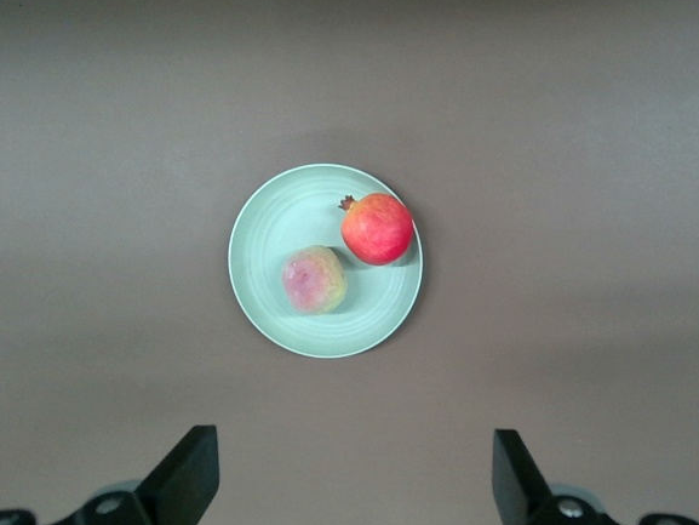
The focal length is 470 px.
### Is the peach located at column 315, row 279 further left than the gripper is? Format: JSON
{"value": true}

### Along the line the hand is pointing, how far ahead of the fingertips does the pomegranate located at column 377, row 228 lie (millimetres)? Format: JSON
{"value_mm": 332}

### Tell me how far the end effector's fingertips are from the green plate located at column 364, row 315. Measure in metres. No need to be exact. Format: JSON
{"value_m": 0.41}

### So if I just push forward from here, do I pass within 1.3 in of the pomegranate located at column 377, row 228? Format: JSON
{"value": false}

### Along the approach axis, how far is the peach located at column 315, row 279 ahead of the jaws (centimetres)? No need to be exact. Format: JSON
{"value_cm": 35}

